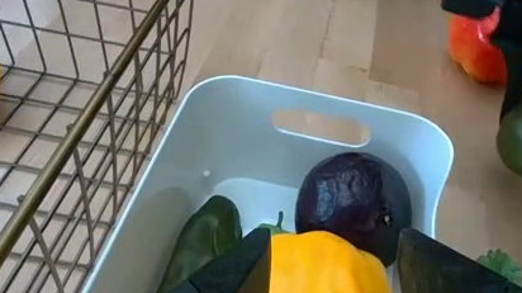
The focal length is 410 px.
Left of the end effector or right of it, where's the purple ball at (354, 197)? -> right
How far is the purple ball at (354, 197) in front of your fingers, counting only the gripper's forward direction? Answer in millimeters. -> 93 mm
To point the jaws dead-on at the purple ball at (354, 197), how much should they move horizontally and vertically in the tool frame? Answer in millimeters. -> right 17 mm, then down 25 mm
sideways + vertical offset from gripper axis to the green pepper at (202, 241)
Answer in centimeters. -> left 6.1 cm, then down 4.9 cm
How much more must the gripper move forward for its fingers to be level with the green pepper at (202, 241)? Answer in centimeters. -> 9.0 cm
